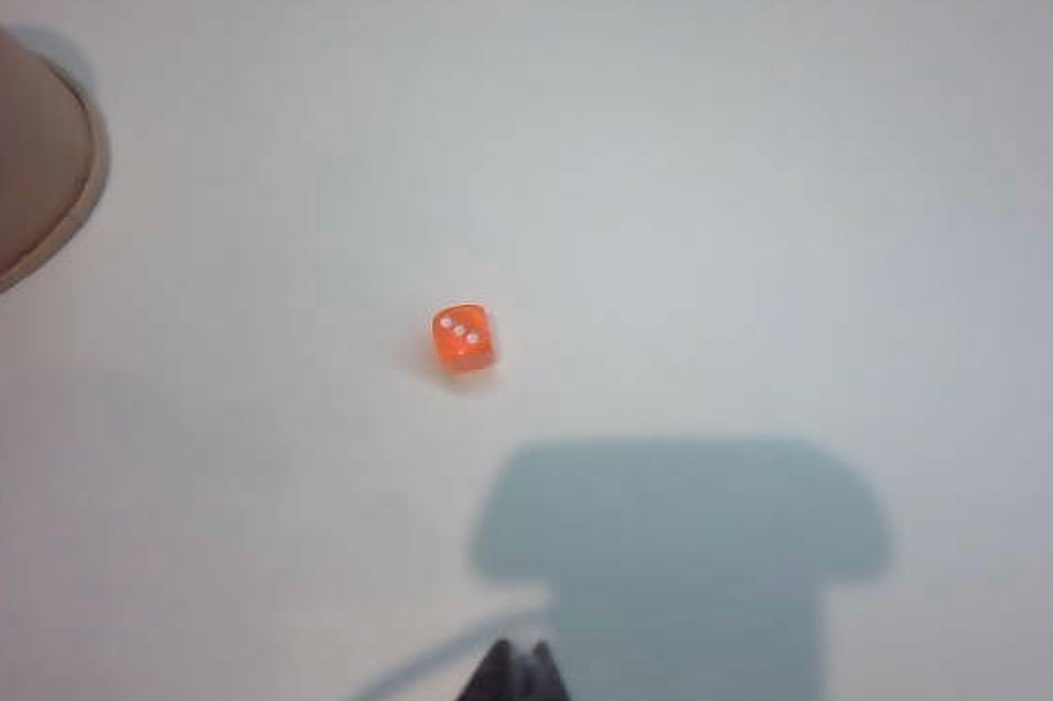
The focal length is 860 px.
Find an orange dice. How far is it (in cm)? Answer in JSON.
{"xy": [461, 326], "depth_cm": 18.9}
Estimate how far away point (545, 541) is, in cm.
18.5
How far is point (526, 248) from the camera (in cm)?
20.9
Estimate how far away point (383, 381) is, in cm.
19.7
